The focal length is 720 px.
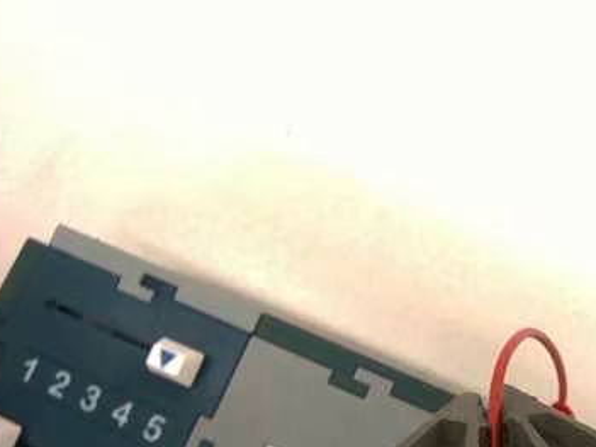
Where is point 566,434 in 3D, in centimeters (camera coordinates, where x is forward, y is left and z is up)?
(10.3, -4.1, -3.2)

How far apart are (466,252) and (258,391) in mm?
141

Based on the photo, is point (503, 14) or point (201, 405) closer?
point (201, 405)

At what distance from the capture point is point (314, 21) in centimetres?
43.4

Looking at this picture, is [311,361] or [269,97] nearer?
[311,361]

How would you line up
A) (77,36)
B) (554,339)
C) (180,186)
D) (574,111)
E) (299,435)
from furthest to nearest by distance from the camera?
1. (77,36)
2. (180,186)
3. (574,111)
4. (554,339)
5. (299,435)

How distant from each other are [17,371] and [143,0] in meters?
0.243

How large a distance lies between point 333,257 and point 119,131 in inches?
5.82

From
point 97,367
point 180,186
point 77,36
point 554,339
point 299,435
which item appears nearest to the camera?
point 299,435

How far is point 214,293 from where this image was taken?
311 mm

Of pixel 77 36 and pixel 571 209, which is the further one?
pixel 77 36

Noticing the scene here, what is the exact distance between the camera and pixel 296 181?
1.343 feet

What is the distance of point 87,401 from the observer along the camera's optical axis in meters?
0.310

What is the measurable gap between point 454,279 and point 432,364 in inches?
1.81

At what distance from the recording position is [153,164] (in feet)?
1.424

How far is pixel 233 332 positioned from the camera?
304 mm

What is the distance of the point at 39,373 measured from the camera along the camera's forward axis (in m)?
0.318

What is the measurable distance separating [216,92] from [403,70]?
0.108 m

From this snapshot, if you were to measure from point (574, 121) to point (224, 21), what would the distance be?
0.691ft

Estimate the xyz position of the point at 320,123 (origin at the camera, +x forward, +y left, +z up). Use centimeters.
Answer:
(41.5, -1.4, 5.5)

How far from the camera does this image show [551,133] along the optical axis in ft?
1.243

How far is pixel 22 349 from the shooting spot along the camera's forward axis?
32.3 cm

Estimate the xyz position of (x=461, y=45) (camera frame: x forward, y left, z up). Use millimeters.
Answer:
(406, -93, 100)
